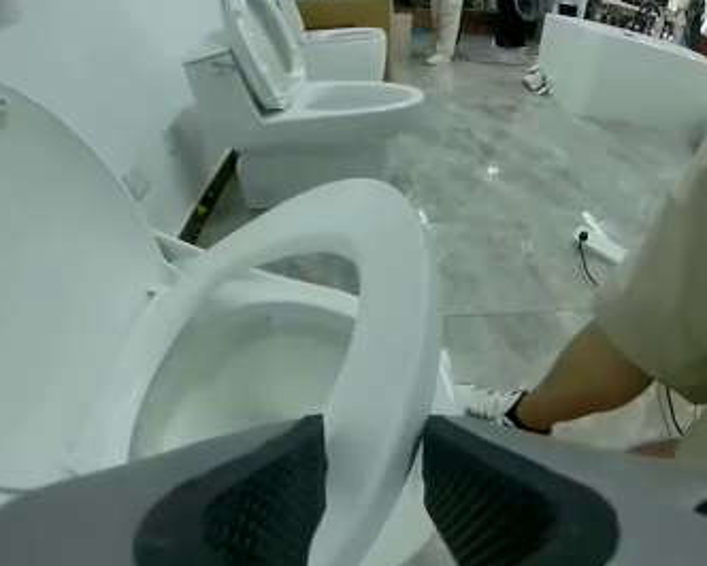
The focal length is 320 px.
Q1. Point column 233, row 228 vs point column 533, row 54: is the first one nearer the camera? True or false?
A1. True

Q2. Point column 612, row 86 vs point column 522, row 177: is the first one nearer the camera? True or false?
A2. False

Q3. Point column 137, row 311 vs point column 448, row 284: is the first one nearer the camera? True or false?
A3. True

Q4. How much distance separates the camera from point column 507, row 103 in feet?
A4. 6.3

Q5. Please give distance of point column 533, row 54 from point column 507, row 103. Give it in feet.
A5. 6.8

